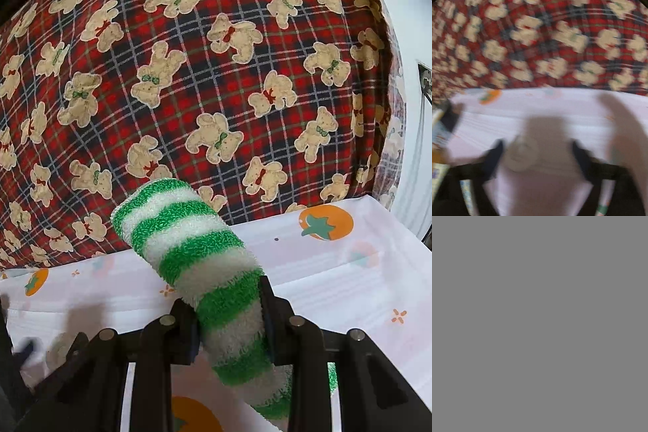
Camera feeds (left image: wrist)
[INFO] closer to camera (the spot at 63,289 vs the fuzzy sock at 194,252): the fuzzy sock at 194,252
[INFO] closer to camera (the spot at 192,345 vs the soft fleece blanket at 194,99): the spot at 192,345
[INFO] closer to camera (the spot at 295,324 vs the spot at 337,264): the spot at 295,324
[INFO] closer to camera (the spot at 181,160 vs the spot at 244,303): the spot at 244,303
